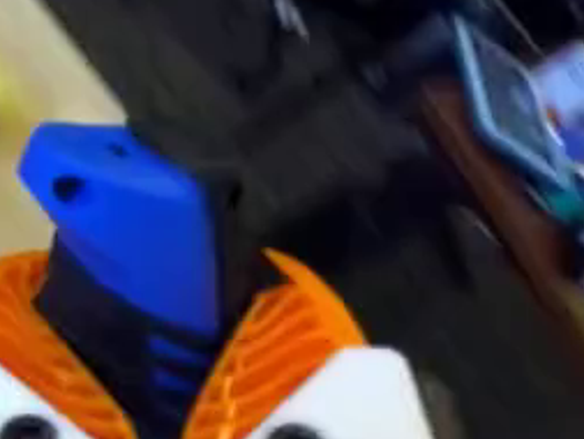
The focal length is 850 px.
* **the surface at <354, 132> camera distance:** 279 centimetres
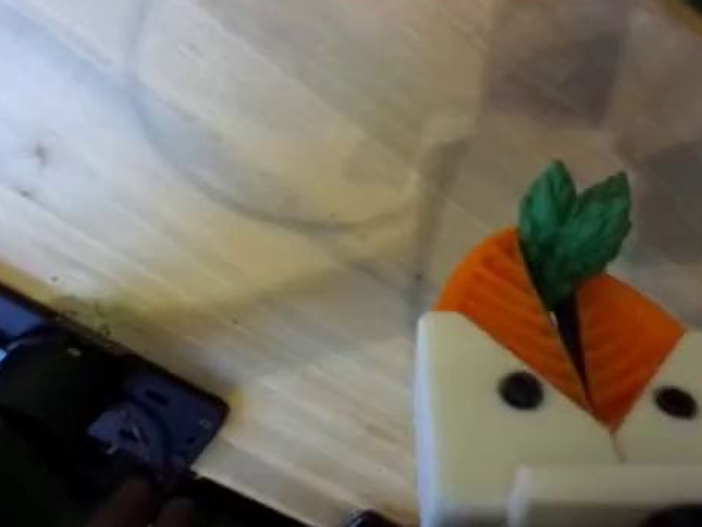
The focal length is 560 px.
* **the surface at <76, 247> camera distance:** 33 centimetres
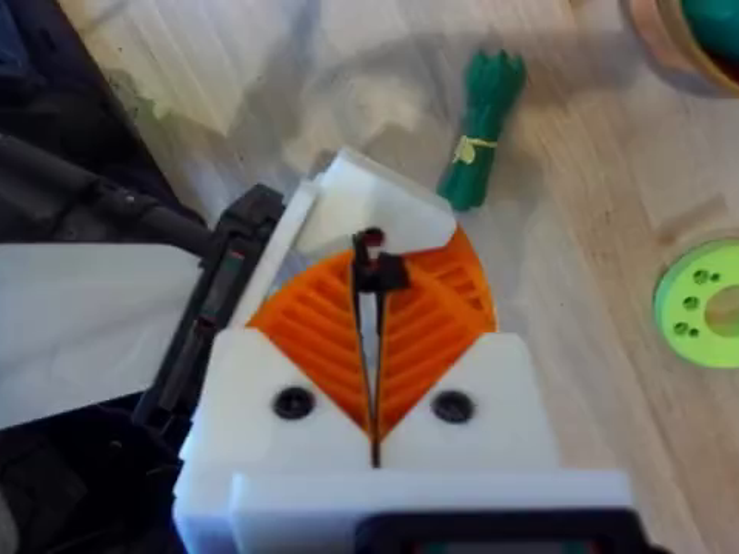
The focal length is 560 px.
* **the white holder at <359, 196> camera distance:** 20 centimetres
